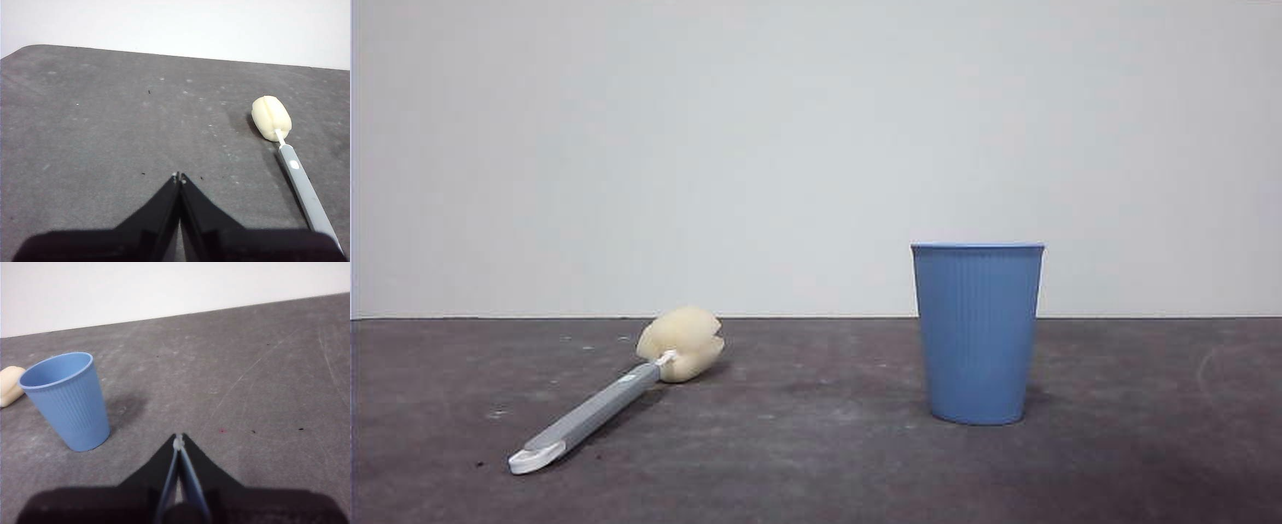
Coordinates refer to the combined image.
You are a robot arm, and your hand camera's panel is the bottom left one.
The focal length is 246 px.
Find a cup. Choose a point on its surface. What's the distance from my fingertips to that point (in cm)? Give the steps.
Where the fingertips would meet: pixel (179, 439), depth ≈ 13.4 cm
Cup: pixel (66, 402), depth ≈ 27.1 cm
Ahead = object depth - fingertip depth = 27.1 - 13.4 = 13.7 cm
Right of the fingertips ≈ -12.3 cm
Down from the fingertips ≈ -1.5 cm
Straight-line distance = sqrt(ahead^2 + right^2 + down^2) = sqrt(13.7^2 + (-12.3)^2 + (-1.5)^2) = 18.5 cm
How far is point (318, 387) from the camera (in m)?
0.338
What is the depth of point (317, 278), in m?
0.631
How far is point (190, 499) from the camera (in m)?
0.098
